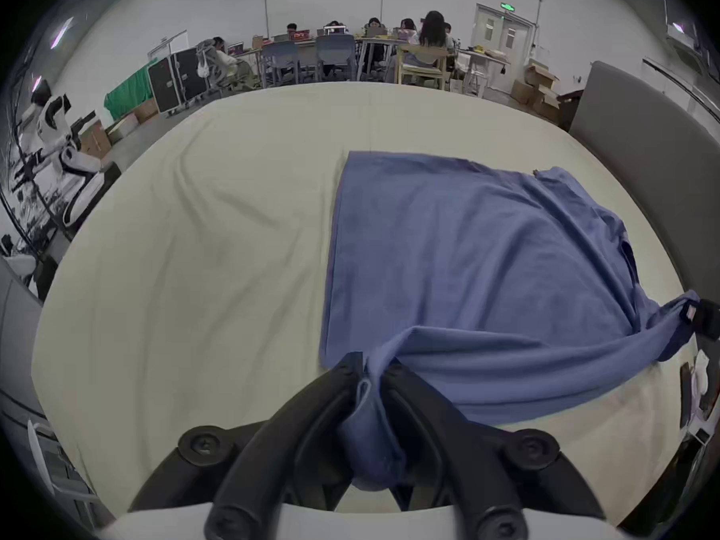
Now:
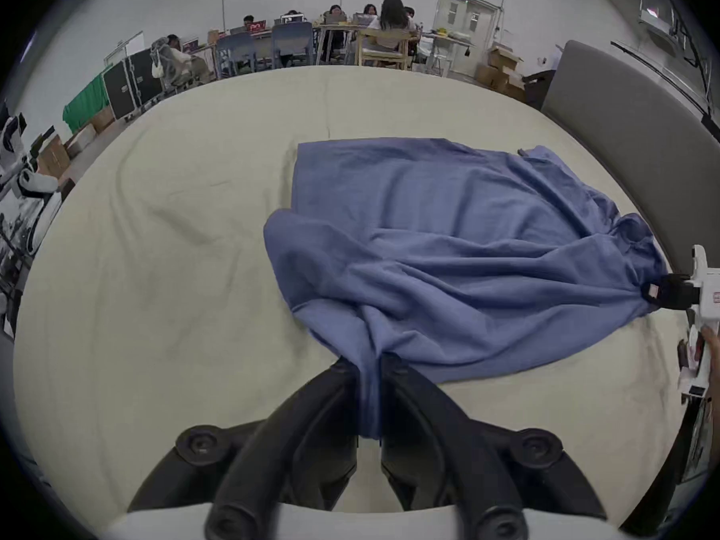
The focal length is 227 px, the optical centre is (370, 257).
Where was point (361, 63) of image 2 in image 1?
[401, 77]
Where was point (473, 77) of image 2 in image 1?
[510, 94]
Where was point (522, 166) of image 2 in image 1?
[533, 184]
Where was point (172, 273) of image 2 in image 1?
[242, 242]
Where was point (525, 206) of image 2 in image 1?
[525, 216]
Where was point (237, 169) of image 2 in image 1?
[296, 170]
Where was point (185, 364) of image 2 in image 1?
[247, 307]
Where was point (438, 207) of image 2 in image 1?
[455, 212]
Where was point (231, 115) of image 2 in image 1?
[286, 123]
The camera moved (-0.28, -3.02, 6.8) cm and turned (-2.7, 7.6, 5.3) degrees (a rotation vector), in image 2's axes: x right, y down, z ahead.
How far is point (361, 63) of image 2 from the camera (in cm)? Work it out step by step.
Match in image 1: (401, 77)
Lens distortion: too large to triangulate
Depth ~ 189.7 cm
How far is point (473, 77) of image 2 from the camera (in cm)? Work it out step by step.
Match in image 1: (510, 94)
Lens distortion: too large to triangulate
Depth ~ 423.6 cm
